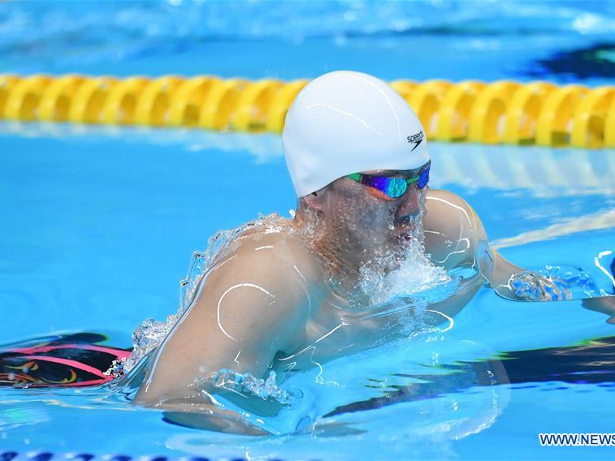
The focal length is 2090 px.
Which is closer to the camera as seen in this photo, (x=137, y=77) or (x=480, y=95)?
(x=480, y=95)

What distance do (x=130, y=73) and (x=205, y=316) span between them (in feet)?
37.9

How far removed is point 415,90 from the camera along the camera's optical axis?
12072 millimetres

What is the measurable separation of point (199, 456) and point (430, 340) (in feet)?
4.67

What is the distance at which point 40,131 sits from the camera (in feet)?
42.0

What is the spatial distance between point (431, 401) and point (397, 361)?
476 mm

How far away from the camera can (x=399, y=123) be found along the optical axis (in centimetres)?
509

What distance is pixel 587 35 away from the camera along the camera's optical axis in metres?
16.7

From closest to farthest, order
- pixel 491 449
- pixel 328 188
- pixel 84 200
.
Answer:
pixel 491 449 → pixel 328 188 → pixel 84 200

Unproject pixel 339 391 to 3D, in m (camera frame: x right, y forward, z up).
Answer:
(0.08, 5.02, -0.39)

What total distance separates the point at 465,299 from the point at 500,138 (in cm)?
559

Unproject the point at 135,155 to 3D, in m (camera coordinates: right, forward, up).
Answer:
(-0.96, 11.59, 0.42)

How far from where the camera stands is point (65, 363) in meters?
6.28

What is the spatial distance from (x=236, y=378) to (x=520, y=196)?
502 cm

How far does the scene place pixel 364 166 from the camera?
5.05m

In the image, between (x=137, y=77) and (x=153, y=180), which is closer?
(x=153, y=180)

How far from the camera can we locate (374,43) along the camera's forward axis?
16.7m

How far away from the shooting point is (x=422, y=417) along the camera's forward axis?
15.3ft

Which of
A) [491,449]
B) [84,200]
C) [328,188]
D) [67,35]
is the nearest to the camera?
[491,449]

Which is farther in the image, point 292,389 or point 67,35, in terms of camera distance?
point 67,35

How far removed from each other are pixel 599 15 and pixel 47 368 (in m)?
11.9

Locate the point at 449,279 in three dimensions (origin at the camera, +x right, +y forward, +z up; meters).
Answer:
(0.40, 5.89, -0.14)

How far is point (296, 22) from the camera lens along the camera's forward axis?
1853 centimetres
